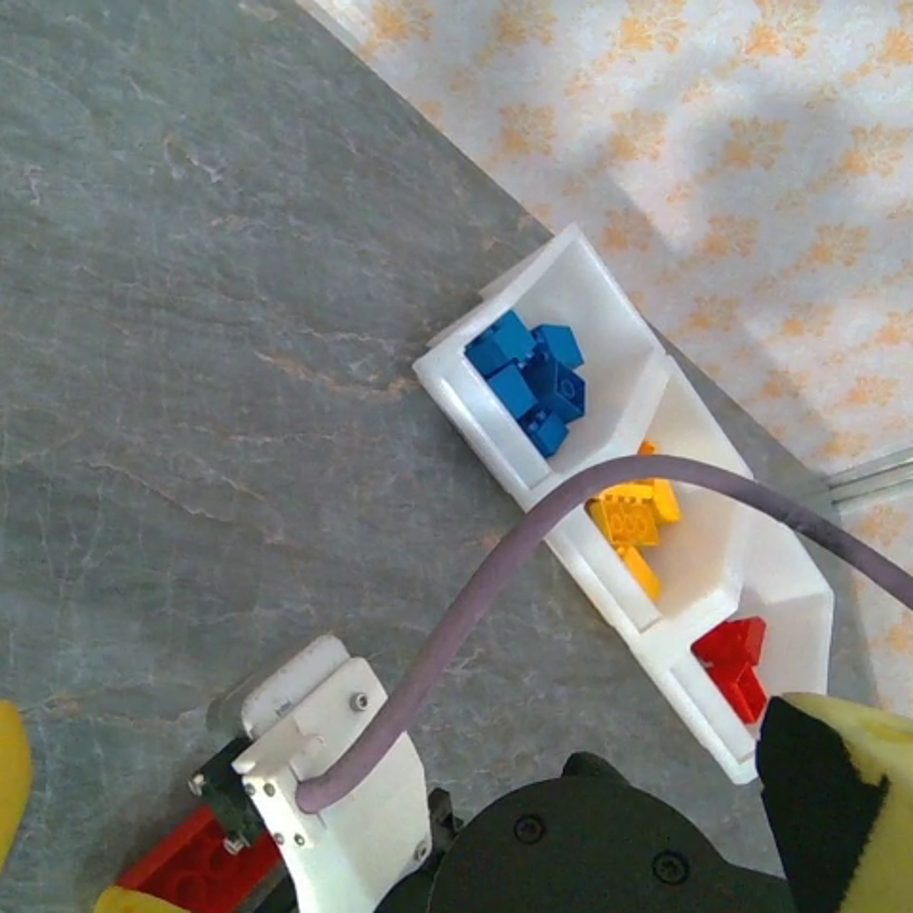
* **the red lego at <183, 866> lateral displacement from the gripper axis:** 7.4 cm to the left
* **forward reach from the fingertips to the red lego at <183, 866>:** 10.8 cm
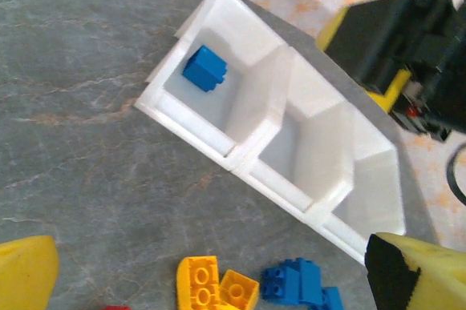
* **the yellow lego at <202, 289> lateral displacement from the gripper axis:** 0.5 cm to the left
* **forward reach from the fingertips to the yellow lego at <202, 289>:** 11.3 cm
